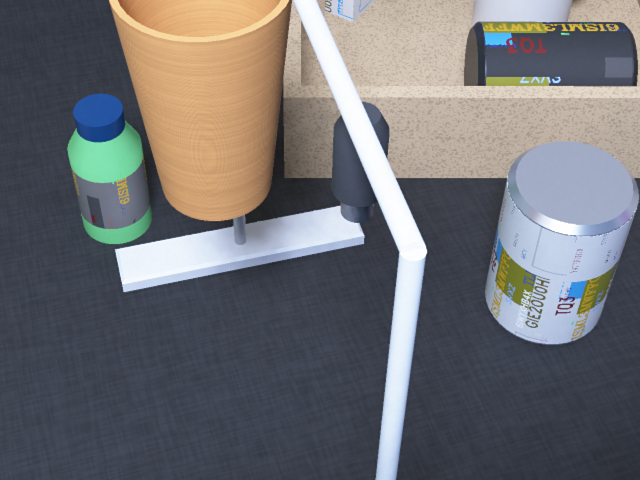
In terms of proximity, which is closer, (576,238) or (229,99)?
(229,99)

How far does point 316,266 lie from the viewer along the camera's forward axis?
0.73 m

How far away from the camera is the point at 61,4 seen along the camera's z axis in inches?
35.71

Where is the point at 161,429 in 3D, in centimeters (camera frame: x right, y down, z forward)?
(-9.2, 11.0, 64.7)

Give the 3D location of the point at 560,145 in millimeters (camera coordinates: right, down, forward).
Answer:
(140, -55, 649)

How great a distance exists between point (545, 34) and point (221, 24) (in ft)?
1.16

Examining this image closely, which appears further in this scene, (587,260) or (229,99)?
(587,260)

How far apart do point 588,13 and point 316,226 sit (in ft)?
1.07

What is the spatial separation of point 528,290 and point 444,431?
96mm

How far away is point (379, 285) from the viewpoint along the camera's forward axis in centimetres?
71.9

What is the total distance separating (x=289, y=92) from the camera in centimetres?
72.8

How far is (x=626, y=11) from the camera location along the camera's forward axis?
2.974ft

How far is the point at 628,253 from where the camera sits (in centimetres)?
74.0

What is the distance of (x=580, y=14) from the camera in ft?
2.96

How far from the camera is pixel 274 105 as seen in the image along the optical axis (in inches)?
18.05

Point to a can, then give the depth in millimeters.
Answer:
(559, 241), 615 millimeters

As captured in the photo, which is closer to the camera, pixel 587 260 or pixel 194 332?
pixel 587 260

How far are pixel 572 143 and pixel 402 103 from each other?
0.418ft
